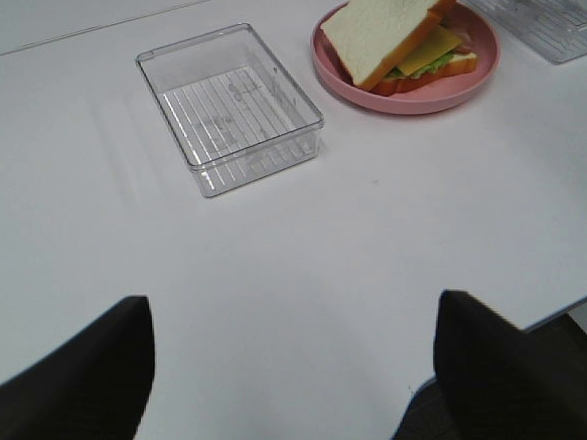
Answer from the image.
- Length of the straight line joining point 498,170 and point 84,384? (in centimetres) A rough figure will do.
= 46
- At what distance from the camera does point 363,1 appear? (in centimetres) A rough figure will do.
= 53
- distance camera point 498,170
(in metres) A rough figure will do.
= 0.47
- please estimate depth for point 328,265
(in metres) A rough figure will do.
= 0.42
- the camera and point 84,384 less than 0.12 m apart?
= Yep
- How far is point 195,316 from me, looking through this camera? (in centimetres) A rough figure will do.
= 39
